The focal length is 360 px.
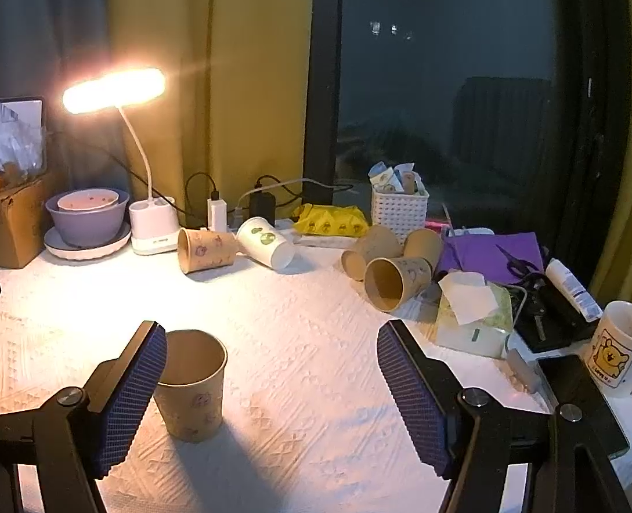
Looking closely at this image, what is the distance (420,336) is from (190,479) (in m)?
0.314

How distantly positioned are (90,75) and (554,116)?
1.264 metres

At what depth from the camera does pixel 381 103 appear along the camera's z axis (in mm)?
711

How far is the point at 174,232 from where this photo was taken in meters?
0.645

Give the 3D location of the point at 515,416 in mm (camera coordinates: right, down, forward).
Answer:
(52, 41, 75)

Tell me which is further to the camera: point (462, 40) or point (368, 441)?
point (462, 40)

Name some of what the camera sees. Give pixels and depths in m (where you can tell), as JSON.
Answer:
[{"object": "cardboard box", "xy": [4, 221], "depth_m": 0.411}, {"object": "lit desk lamp", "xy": [115, 90], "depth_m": 0.406}, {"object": "mug", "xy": [625, 357]}, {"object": "tissue box", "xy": [475, 314], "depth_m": 0.382}, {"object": "white basket", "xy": [399, 209], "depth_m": 0.620}, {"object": "group", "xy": [393, 282]}]

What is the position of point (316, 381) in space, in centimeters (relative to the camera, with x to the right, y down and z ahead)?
(0.2, 13.2, 36.2)

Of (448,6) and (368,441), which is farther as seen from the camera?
(448,6)

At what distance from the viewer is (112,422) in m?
0.067

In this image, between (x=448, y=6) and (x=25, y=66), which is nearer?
(x=25, y=66)

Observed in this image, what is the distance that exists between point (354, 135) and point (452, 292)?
16.96 inches

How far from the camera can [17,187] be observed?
44.6 cm

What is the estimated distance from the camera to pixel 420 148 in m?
0.789

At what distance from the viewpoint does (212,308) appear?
1.523 ft

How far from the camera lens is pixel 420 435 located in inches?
3.16

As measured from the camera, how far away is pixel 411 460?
10.64 inches

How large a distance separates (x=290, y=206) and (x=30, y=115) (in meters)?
0.583
